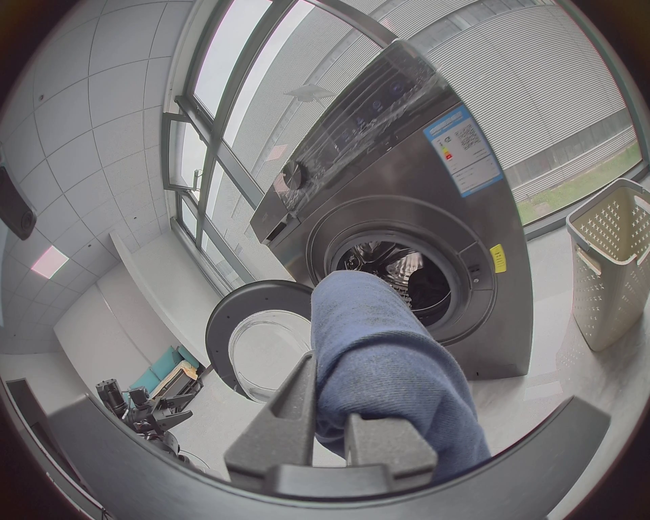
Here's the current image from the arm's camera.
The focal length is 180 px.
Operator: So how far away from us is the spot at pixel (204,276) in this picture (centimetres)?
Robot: 315 cm
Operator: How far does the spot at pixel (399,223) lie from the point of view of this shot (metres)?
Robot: 0.29 m
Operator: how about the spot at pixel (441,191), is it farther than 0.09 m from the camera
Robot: yep
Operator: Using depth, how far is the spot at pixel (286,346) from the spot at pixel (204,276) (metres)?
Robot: 3.57 m
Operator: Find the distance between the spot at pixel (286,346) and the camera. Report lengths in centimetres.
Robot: 47 cm
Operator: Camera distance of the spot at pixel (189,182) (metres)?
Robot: 2.14 m
